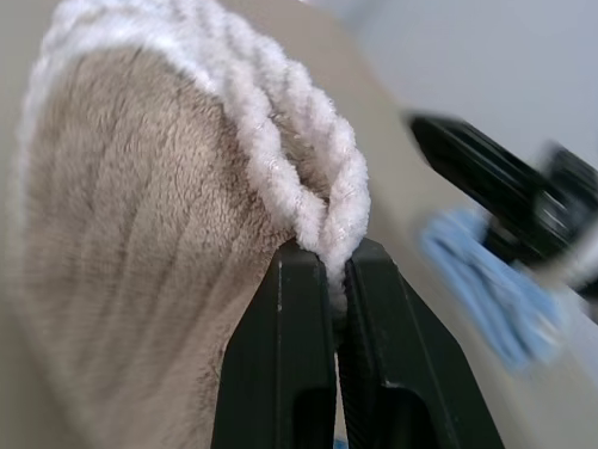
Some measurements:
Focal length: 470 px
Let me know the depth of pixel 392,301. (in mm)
73 millimetres
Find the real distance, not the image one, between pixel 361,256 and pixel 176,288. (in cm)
5.0 centimetres
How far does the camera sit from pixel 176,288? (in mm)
110 millimetres
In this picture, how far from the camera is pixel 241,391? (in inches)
2.4 inches
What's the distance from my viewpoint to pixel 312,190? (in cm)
9.8 centimetres
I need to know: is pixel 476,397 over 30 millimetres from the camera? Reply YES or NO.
YES
